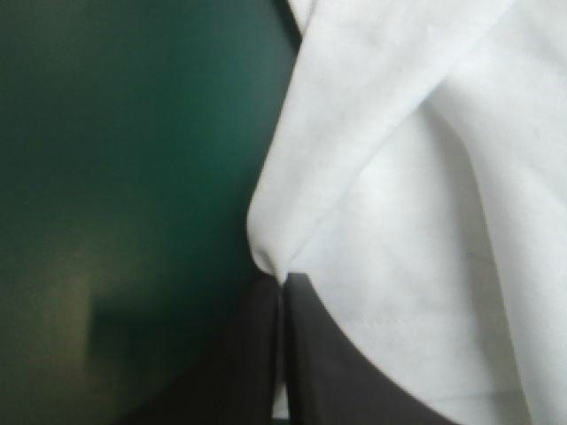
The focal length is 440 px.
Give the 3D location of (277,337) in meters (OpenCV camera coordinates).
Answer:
(-0.001, 0.035, 0.103)

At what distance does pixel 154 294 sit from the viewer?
12.2 centimetres

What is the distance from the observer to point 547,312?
118mm

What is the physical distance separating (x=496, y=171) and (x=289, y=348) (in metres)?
0.075

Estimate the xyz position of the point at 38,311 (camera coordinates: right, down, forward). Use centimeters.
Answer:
(-6.6, 3.3, 12.0)

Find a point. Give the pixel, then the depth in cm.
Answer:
(275,251), 11.7 cm

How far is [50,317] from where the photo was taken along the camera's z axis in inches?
4.75

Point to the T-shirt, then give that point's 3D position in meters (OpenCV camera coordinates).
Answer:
(426, 178), at (0.042, -0.004, 0.126)

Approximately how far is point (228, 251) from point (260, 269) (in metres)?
0.011

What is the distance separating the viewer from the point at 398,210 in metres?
0.126

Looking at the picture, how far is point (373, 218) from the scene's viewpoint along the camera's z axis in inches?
4.93

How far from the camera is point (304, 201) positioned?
0.119 meters

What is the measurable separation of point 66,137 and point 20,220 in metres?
0.026

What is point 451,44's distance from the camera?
12.5 centimetres

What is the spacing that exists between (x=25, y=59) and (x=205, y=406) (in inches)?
4.27

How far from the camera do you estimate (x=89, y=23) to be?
0.405 feet
